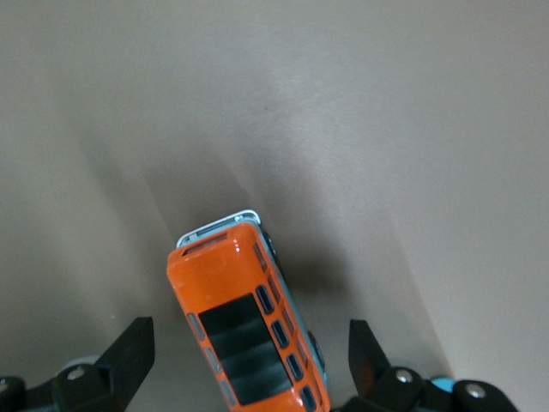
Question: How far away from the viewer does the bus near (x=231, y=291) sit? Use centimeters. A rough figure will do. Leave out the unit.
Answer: 15

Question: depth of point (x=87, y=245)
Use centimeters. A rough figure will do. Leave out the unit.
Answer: 20

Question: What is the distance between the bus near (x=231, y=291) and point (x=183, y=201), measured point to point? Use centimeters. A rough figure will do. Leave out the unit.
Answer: 7

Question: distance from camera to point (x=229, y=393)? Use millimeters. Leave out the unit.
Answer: 152

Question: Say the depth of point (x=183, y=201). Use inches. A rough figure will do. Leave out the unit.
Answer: 8

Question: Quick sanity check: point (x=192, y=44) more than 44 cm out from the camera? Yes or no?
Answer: no

